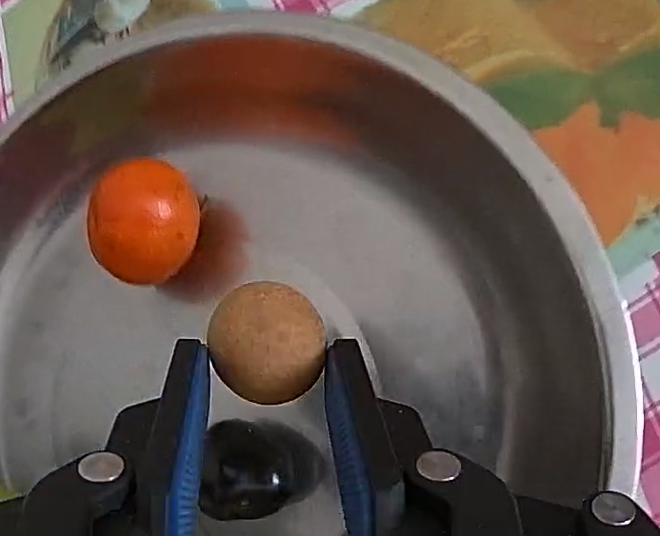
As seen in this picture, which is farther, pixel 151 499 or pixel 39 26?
pixel 39 26

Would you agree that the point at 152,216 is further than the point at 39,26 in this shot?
No

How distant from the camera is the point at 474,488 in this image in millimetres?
78

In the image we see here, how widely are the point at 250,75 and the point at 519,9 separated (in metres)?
0.09

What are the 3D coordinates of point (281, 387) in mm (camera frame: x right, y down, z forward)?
(-10, 25, 118)

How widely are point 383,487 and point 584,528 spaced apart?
30mm

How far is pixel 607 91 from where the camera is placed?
0.492ft

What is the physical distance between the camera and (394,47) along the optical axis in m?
0.14

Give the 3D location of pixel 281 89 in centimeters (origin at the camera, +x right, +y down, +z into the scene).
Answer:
(-1.4, -5.1, 16.3)

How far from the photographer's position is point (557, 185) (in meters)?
0.12

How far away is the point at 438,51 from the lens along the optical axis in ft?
0.55

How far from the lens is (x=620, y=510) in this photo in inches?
2.87

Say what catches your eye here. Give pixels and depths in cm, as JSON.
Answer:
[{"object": "small round tan rough-skinned fruit", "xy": [265, 341], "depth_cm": 11.7}]

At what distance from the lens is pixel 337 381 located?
0.11 metres

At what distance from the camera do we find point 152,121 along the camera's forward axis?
0.593 feet

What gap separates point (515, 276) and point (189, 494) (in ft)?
0.29

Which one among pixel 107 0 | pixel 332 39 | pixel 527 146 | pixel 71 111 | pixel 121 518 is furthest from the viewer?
pixel 107 0

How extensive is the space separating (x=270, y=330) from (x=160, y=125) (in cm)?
9.7
